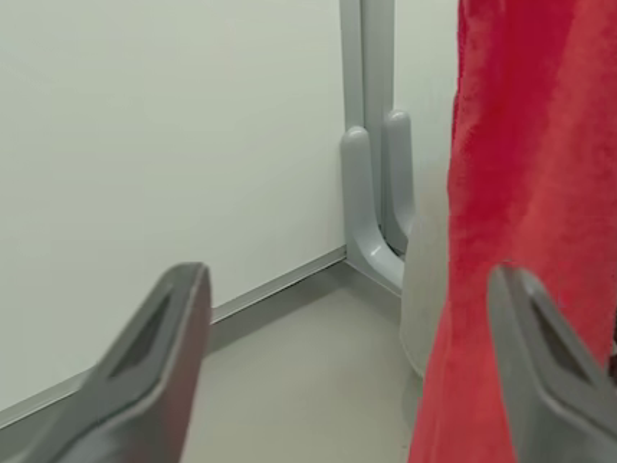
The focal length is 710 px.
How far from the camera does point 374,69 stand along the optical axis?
0.792 meters

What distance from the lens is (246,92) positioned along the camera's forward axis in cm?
69.7

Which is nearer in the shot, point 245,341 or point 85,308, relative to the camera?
point 85,308

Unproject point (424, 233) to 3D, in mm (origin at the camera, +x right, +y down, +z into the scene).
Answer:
(97, 2, 583)

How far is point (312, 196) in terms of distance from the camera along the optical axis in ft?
2.653

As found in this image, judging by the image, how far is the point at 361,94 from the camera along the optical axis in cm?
79.4

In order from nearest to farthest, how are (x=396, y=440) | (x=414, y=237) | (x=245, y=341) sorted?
(x=414, y=237)
(x=396, y=440)
(x=245, y=341)

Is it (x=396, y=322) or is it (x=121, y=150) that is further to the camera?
(x=396, y=322)

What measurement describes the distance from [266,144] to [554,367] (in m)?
0.661

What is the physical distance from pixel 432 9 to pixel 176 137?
13.47 inches

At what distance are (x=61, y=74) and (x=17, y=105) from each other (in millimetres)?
43

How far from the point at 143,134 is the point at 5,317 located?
0.665 feet

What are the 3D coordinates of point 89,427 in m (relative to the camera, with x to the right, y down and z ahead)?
(-0.025, 0.023, 0.082)

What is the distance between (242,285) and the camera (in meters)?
0.794

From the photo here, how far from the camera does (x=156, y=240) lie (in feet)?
2.286

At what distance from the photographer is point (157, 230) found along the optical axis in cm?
69.5

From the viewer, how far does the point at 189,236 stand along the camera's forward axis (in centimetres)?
72.1
